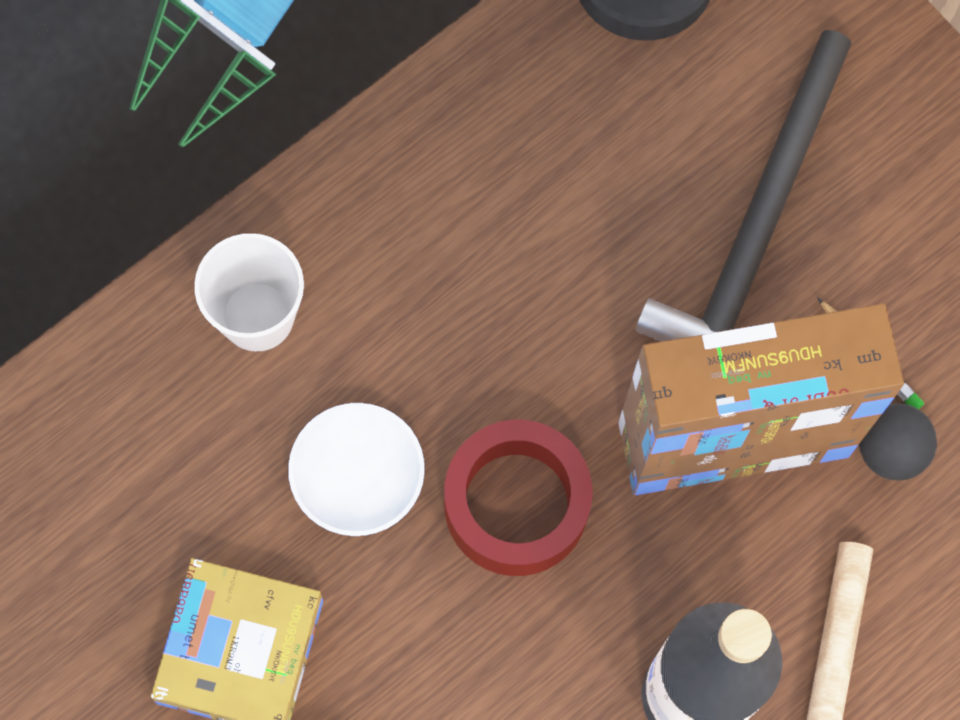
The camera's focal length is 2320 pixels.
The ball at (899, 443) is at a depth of 1.68 m.
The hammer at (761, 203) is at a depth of 1.76 m.
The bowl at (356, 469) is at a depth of 1.72 m.
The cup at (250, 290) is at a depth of 1.75 m.
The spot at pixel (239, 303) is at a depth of 1.75 m.
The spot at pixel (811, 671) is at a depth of 1.69 m.
